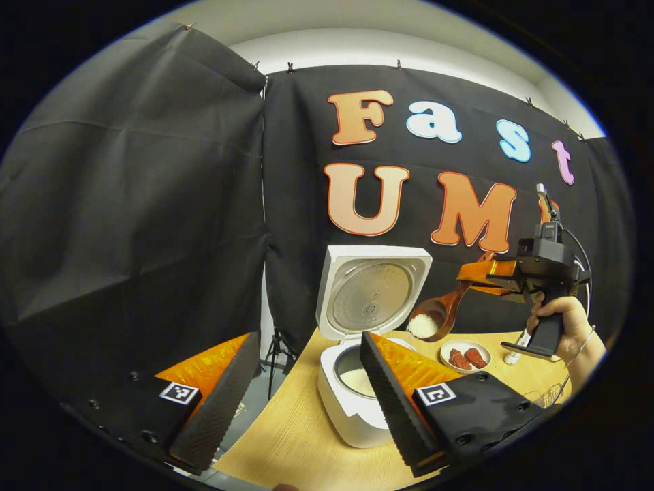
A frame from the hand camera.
depth of the dark brown wooden spoon @ (434,317) Answer: 284 millimeters
Need to know the nearer one: the white square rice cooker @ (353,402) or the spot at pixel (176,195). Answer: The white square rice cooker @ (353,402)
Tell me which of the spot at pixel (314,181) and the spot at pixel (424,197) sits nearer to the lens. Answer: The spot at pixel (424,197)
For this image, determine the depth of the spot at pixel (467,124). Answer: 638 millimeters
Under 700 millimeters from the camera, the spot at pixel (411,291)? Answer: Yes
How far into the scene is the spot at pixel (134,307), counting from the camera? Answer: 347 millimeters
Distance of the spot at pixel (160,248) from the lens? Answer: 433 millimeters
